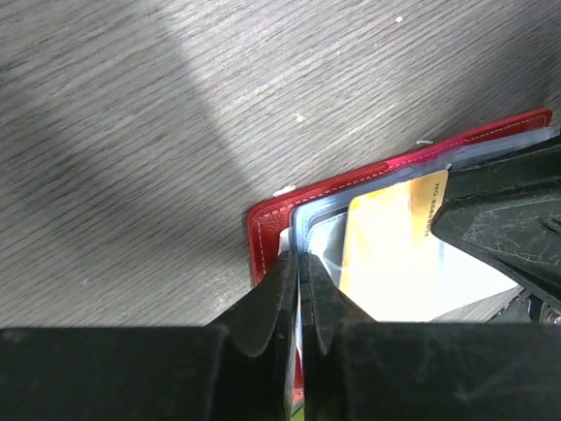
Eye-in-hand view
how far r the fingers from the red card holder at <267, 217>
2.1 centimetres.
